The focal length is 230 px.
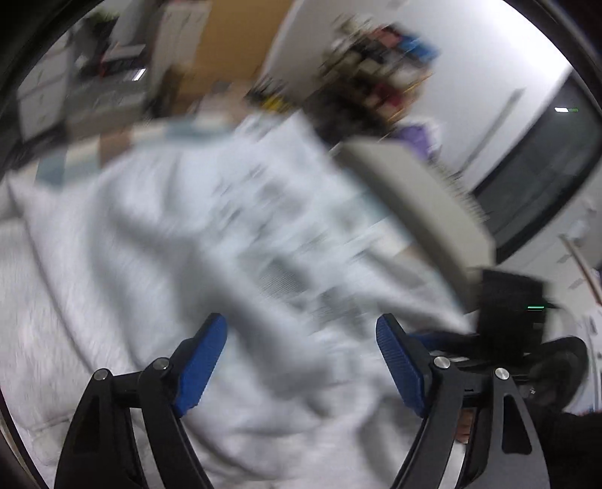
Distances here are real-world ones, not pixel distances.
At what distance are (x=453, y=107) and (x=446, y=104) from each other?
0.047 metres

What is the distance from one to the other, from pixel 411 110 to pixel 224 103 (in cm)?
124.8

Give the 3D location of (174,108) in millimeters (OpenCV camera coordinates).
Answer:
(-678, -780, 871)

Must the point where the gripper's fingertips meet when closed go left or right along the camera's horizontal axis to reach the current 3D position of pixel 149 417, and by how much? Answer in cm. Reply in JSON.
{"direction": "left", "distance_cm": 4.4}

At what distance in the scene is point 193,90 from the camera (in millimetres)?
856

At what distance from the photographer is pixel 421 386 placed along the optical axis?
6.2 centimetres

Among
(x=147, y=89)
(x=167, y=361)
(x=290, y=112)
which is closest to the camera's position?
(x=167, y=361)

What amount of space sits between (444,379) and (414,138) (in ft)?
4.232

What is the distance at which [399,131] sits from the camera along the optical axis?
1.026 metres

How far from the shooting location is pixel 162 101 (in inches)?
33.41

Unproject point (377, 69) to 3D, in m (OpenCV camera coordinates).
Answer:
(0.408, -1.038, 0.895)

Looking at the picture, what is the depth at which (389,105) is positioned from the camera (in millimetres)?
1006

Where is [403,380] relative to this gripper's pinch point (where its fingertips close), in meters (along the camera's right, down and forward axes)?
(0.040, 0.015, -0.055)

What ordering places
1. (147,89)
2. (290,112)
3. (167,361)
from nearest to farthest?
(167,361) < (147,89) < (290,112)

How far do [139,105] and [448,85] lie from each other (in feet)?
5.628

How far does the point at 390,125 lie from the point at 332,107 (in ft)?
1.330

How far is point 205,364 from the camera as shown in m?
0.086

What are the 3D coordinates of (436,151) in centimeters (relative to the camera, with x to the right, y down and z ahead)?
(79.3, -63.2, 108.8)

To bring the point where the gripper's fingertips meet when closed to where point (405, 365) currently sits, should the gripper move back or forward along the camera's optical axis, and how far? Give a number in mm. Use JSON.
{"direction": "back", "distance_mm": 55}

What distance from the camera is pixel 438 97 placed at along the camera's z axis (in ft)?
3.018

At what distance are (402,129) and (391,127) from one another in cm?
7.9

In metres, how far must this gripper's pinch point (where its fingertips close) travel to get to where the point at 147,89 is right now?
1.503

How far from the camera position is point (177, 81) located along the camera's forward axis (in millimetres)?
746

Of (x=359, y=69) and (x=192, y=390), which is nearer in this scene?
(x=192, y=390)

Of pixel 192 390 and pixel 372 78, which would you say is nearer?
pixel 192 390

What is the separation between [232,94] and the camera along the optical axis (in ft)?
4.713
